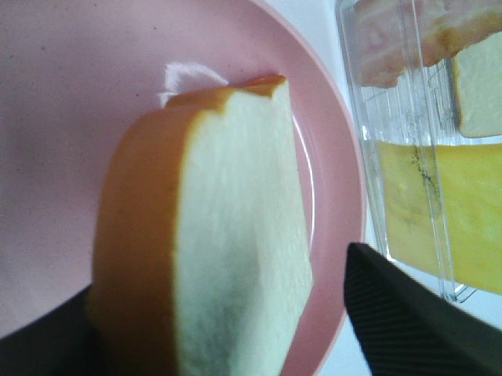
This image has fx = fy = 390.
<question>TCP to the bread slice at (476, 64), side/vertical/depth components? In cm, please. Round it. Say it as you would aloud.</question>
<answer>right sixteen centimetres, up five centimetres, forward seventeen centimetres</answer>
